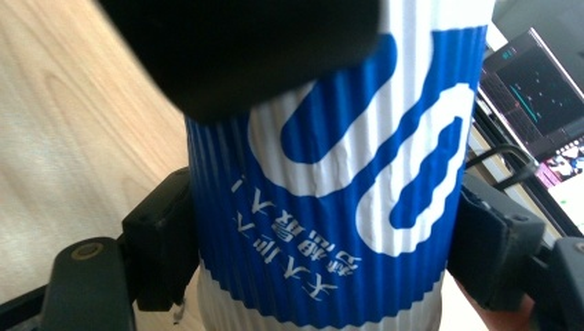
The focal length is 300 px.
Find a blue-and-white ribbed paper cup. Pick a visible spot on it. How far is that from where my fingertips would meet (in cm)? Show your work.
Where the fingertips would meet: at (314, 182), depth ~ 11.2 cm
Blue-and-white ribbed paper cup: at (327, 173), depth ~ 4.9 cm
Ahead = object depth - fingertip depth = 4.9 - 11.2 = -6.3 cm
Right of the fingertips ~ -0.3 cm
Down from the fingertips ~ -0.5 cm
Distance = sqrt(ahead**2 + right**2 + down**2) = sqrt((-6.3)**2 + (-0.3)**2 + (-0.5)**2) = 6.3 cm
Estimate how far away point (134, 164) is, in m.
0.14
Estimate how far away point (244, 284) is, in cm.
6.2
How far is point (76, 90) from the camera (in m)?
0.14
